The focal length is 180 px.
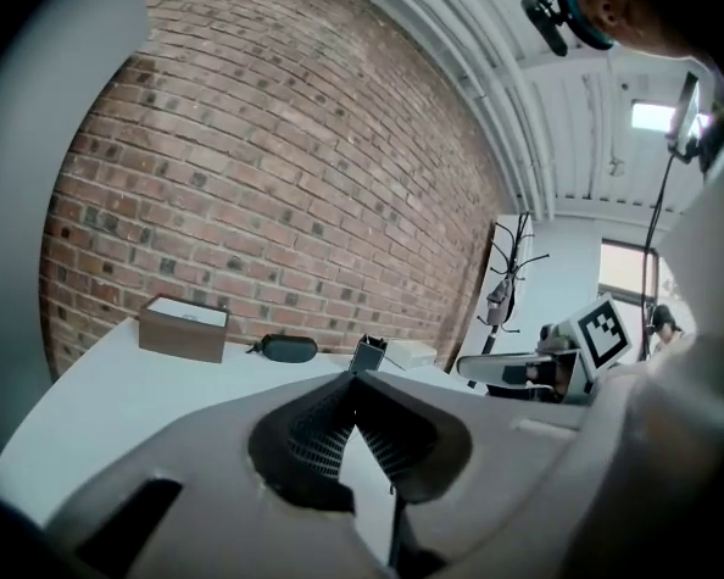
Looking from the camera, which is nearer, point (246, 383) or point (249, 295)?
point (246, 383)

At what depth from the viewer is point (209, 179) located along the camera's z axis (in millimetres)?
336

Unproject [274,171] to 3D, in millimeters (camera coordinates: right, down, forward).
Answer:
(-241, -330, 426)

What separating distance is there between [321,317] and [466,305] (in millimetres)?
1202

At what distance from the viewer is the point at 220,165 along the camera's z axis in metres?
0.340

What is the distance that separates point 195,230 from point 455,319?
1.496m

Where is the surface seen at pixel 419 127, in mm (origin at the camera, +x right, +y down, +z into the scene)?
(286, -770, 683)

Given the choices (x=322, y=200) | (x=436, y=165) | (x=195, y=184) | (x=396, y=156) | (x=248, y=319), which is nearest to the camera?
(x=195, y=184)

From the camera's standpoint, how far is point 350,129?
511 mm

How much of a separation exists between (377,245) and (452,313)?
0.858m

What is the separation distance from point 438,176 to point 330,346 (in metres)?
0.965

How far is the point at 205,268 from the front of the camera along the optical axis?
15.28 inches

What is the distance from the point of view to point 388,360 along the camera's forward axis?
789 millimetres

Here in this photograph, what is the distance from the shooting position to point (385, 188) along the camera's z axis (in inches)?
25.83

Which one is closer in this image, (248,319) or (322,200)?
(248,319)

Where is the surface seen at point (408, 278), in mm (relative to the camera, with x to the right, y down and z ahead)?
(221, -51, 852)

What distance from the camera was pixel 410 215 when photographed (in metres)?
0.764

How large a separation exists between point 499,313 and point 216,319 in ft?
4.111

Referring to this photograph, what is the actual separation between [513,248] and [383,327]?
37.21 inches

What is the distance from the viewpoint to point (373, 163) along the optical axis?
1.960ft

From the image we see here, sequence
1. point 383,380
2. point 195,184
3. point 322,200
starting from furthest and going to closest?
point 322,200 → point 195,184 → point 383,380

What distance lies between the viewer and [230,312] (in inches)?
17.79
